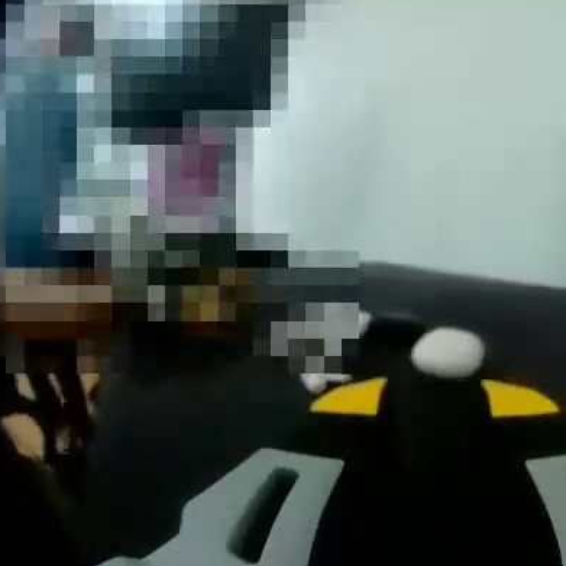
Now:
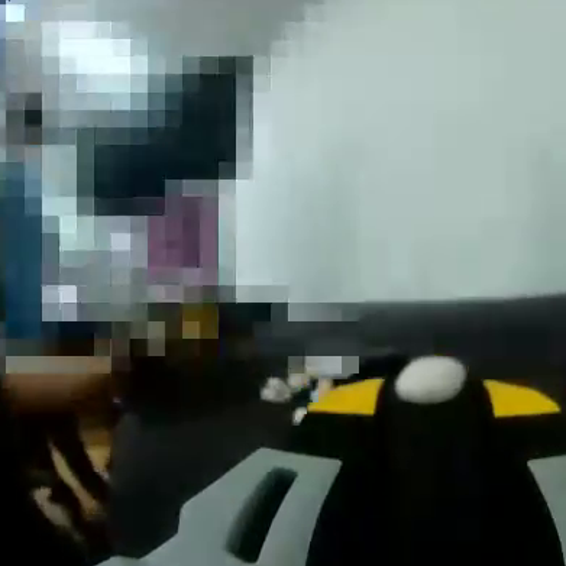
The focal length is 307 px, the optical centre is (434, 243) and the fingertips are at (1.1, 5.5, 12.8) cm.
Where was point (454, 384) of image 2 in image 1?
[473, 361]
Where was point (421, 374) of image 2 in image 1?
[439, 346]
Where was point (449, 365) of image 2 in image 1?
[468, 340]
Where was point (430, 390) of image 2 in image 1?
[449, 364]
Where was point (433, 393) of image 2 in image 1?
[452, 367]
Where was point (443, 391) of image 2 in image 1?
[462, 367]
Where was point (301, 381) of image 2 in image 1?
[308, 331]
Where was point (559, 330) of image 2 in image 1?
out of view
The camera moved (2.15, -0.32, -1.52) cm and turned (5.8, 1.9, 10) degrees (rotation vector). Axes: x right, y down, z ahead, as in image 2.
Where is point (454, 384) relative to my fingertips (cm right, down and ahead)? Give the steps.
Same point in image 1: (473, 361)
Lens distortion: too large to triangulate
Estimated depth ≈ 21.3 cm
Right of the camera ≈ 1.4 cm
Down from the camera ≈ 10.6 cm
From the fingertips = (right, down, depth) − fingertips = (1.4, 10.6, 21.3) − (1.1, 5.5, 12.8) = (0.3, 5.1, 8.5) cm
Between the fingers? no
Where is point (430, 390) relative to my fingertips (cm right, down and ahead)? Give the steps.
Same point in image 1: (449, 364)
Lens distortion: too large to triangulate
Estimated depth ≈ 20.9 cm
Right of the camera ≈ -0.3 cm
Down from the camera ≈ 10.9 cm
From the fingertips = (right, down, depth) − fingertips = (-0.3, 10.9, 20.9) − (1.1, 5.5, 12.8) = (-1.4, 5.4, 8.1) cm
Between the fingers? no
